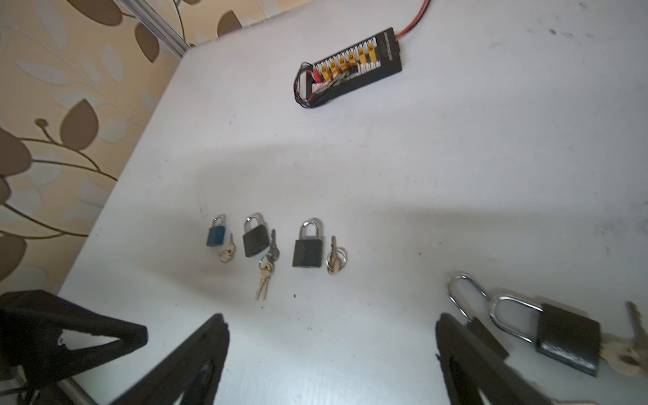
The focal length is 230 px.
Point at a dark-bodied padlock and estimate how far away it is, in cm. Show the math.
Location: (309, 245)
Edge pixels: (307, 266), (310, 219)
Size in pixels = √((310 - 307)² + (266 - 219)²) = 47 px
True size ≈ 5.4 cm
Distance = focal length × true size / size in pixels = 230 × 5.4 / 47 = 26.4 cm
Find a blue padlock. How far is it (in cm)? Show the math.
Location: (217, 231)
Edge pixels: (214, 245), (219, 215)
Size in pixels = √((219 - 214)² + (245 - 215)²) = 30 px
True size ≈ 4.5 cm
Distance = focal length × true size / size in pixels = 230 × 4.5 / 30 = 34.5 cm
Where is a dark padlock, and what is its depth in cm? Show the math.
Location: (568, 339)
Edge pixels: (537, 351), (557, 307)
Size in pixels = √((557 - 537)² + (351 - 307)²) = 48 px
True size ≈ 3.2 cm
Distance = focal length × true size / size in pixels = 230 × 3.2 / 48 = 15.3 cm
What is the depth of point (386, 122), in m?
0.284
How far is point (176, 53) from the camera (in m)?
0.681
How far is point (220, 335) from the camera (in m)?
0.089
